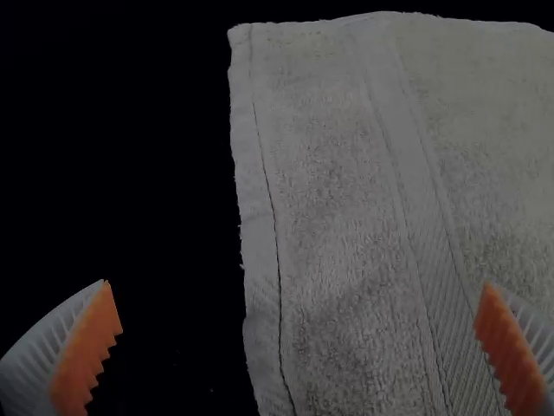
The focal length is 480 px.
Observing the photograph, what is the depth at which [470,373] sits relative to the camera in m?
0.156

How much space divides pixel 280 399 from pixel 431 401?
0.053 metres

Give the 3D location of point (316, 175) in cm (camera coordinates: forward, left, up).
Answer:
(19.8, -0.6, 1.7)

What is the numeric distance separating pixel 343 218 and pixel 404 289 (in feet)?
0.123

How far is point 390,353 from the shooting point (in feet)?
0.531

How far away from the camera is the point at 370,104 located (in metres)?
0.215

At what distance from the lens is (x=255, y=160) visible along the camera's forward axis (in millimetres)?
204

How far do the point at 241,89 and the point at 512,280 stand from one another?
15.1cm

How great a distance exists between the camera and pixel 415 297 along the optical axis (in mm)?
171

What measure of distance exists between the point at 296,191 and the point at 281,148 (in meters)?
0.022

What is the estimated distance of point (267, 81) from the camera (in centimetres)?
22.4

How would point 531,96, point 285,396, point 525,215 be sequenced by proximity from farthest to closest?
point 531,96 > point 525,215 > point 285,396

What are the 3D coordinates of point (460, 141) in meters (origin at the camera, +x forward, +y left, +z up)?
(0.203, -0.071, 0.034)

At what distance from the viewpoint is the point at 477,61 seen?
0.225 m

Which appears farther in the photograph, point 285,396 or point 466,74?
point 466,74

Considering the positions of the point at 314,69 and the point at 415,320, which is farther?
the point at 314,69

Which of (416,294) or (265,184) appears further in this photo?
(265,184)

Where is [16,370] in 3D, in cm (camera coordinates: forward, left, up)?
(8.1, 6.3, -3.4)

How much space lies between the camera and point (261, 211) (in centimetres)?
19.2

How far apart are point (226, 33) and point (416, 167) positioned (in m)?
0.130

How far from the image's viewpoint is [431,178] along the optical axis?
194 millimetres

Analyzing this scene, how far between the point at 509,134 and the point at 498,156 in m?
0.016

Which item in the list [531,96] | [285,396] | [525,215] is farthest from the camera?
[531,96]
